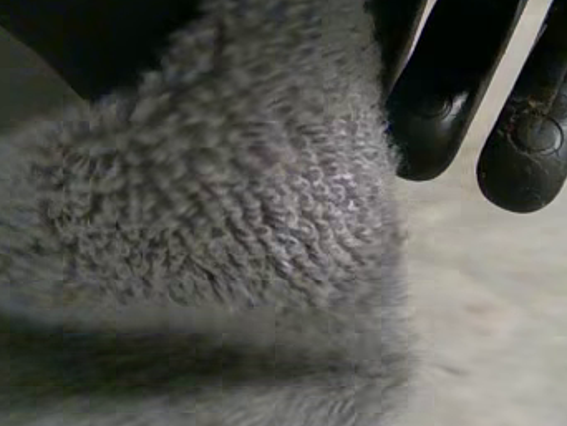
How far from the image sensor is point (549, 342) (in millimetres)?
577

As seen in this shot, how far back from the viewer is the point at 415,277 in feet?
1.983

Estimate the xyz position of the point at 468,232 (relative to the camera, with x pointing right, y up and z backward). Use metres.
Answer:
(0.178, -0.019, -0.618)

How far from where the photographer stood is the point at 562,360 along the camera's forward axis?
0.571m

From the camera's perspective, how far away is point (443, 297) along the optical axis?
0.597m

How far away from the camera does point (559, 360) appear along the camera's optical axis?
1.873ft

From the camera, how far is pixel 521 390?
1.843ft

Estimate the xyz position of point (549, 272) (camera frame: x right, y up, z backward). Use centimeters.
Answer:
(25.0, -5.6, -60.1)

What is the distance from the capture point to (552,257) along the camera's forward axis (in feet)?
1.990

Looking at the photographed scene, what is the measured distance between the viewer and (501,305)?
0.591 metres

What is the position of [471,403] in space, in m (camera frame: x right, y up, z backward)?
(0.163, -0.165, -0.559)

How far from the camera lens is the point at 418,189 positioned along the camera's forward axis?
0.638 metres
